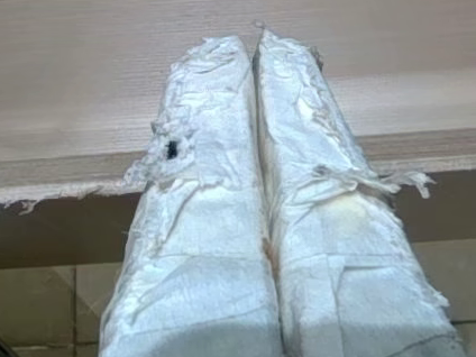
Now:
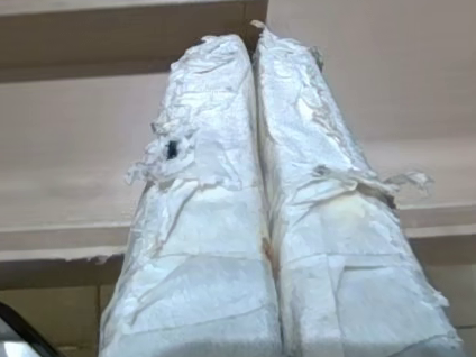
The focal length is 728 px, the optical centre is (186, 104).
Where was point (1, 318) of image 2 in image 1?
out of view
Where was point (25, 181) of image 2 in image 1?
out of view
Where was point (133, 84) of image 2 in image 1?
[104, 2]
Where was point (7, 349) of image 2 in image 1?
out of view
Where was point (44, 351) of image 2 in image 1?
out of view
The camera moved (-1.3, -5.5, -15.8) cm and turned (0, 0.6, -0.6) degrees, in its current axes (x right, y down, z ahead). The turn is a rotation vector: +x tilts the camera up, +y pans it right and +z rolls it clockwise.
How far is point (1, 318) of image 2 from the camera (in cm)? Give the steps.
Match in image 1: out of view, so can't triangulate
Estimated depth ~ 63.4 cm
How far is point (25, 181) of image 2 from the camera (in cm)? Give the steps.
Match in image 1: out of view, so can't triangulate
Estimated depth ~ 64.9 cm
